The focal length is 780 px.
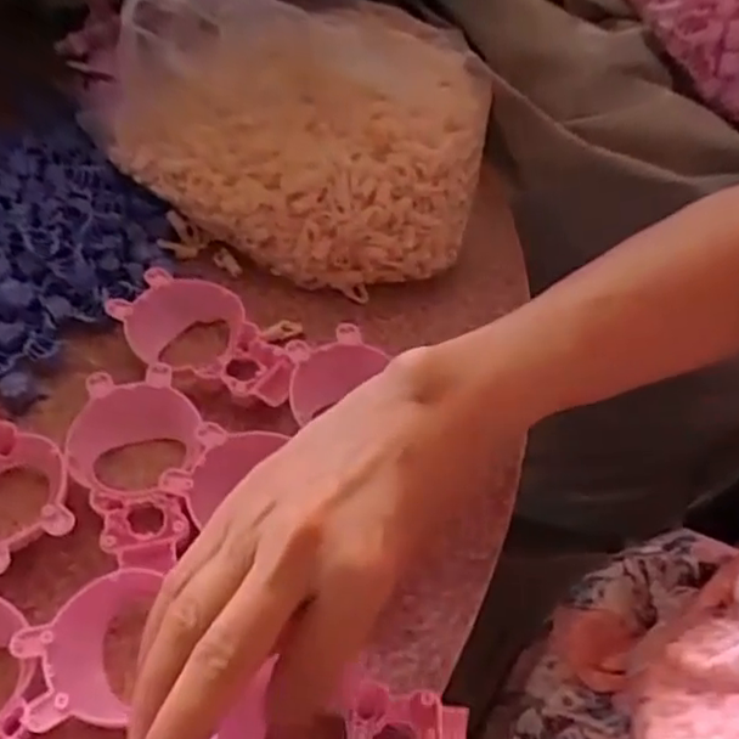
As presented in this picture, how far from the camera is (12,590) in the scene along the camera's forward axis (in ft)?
1.121

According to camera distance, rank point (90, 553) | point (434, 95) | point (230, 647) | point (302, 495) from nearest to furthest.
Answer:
point (230, 647) < point (302, 495) < point (90, 553) < point (434, 95)

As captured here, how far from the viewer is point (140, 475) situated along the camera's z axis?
0.386 m

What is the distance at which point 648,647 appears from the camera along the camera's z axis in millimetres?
355

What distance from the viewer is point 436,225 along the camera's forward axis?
1.481ft

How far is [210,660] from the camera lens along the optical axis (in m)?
0.237

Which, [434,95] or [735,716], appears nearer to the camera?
[735,716]

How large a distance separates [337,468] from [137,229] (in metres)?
0.261

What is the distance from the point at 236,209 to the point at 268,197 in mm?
20

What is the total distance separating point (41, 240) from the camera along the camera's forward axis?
444mm

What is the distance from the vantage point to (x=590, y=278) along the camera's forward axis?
355 millimetres

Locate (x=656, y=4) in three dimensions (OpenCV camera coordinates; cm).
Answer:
(19.9, -25.3, 54.0)

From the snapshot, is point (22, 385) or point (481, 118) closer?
point (22, 385)

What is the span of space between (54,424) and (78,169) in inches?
6.56

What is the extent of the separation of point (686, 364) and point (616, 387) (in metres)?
0.038

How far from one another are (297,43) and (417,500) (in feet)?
0.965

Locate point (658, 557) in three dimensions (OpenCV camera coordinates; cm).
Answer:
(15.3, 10.0, 41.4)

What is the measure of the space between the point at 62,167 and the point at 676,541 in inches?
16.84

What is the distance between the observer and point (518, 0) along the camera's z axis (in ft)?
1.860

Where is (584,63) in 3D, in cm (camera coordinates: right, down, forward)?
(15.1, -21.5, 54.9)

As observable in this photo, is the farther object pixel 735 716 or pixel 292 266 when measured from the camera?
pixel 292 266

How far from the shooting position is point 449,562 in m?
0.358

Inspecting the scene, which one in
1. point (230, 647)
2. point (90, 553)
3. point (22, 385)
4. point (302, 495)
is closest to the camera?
point (230, 647)
